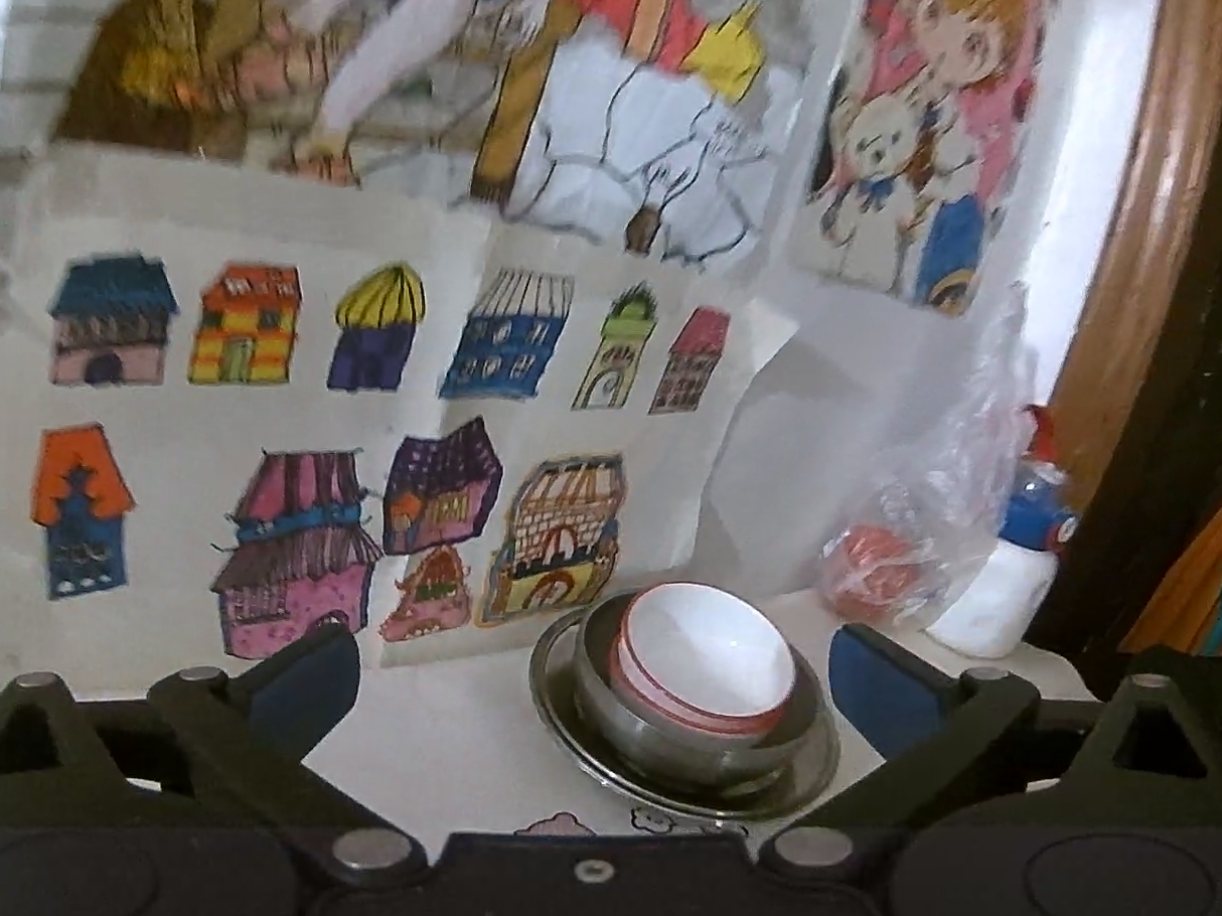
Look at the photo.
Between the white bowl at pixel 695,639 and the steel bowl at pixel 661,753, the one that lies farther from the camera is the white bowl.
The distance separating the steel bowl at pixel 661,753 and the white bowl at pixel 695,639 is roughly 0.06 m.
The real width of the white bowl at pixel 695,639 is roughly 0.09 m.
